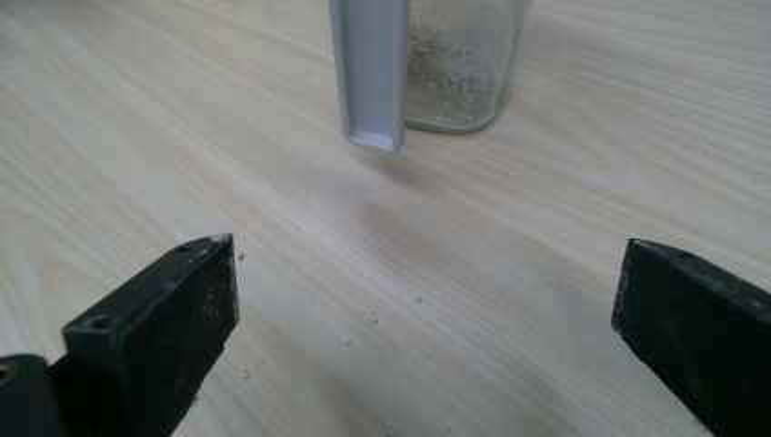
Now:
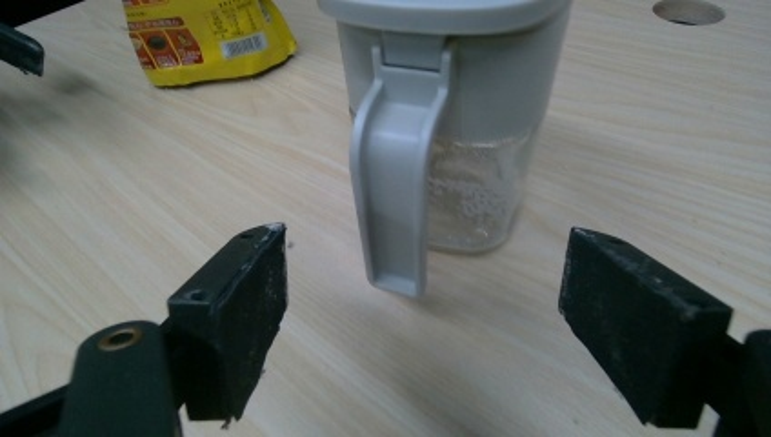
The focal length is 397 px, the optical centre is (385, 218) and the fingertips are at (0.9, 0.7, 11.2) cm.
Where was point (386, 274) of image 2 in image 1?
[362, 129]
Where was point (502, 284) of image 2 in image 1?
[485, 163]
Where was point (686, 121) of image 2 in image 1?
[686, 27]
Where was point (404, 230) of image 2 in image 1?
[383, 82]
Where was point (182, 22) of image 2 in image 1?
out of view
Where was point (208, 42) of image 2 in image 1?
out of view
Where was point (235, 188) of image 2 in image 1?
[212, 69]
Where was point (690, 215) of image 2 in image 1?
[683, 111]
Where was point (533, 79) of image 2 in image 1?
out of view
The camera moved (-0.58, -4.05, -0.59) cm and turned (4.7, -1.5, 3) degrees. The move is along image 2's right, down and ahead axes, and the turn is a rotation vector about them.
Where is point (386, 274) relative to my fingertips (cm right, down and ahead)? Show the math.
Match in image 1: (362, 129)
Lens distortion: small
With the camera's turn undone = (362, 129) rotated by (-4.7, 1.5, -3) degrees = (369, 164)
Parallax in y = 164 - 274 = -110 px
Pixels from centre = 164 - 218 = -54 px
Depth = (focal length * move down - pixels from centre * move ahead) / parallax = (397 * (-4.05) - (-54) * (-0.59)) / (-110) = (-1607.85 - 31.86) / (-110) = -1639.71 / (-110) = 14.9 cm
Right of the camera = (x - centre x) * depth / focal length = (386 - 385) * 14.9 / 397 = 0.0 cm
Down from the camera = (y - centre y) * depth / focal length = (274 - 218) * 14.9 / 397 = 2.1 cm
From the fingertips = (right, down, depth) - fingertips = (0.0, 2.1, 14.9) - (0.9, 0.7, 11.2) = (-0.9, 1.4, 3.7) cm
Between the fingers? no
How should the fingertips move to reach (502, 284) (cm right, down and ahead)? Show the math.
Match in image 1: (485, 163)
Lens distortion: small
With the camera's turn undone = (485, 163) rotated by (-4.7, 1.5, -3) degrees = (493, 190)
Parallax in y = 190 - 284 = -94 px
Pixels from centre = 190 - 218 = -28 px
Depth = (focal length * move down - pixels from centre * move ahead) / parallax = (397 * (-4.05) - (-28) * (-0.59)) / (-94) = (-1607.85 - 16.52) / (-94) = -1624.37 / (-94) = 17.3 cm
Right of the camera = (x - centre x) * depth / focal length = (502 - 385) * 17.3 / 397 = 5.1 cm
Down from the camera = (y - centre y) * depth / focal length = (284 - 218) * 17.3 / 397 = 2.9 cm
From the fingertips = (right, down, depth) - fingertips = (5.1, 2.9, 17.3) - (0.9, 0.7, 11.2) = (4.2, 2.2, 6.1) cm
Between the fingers? no
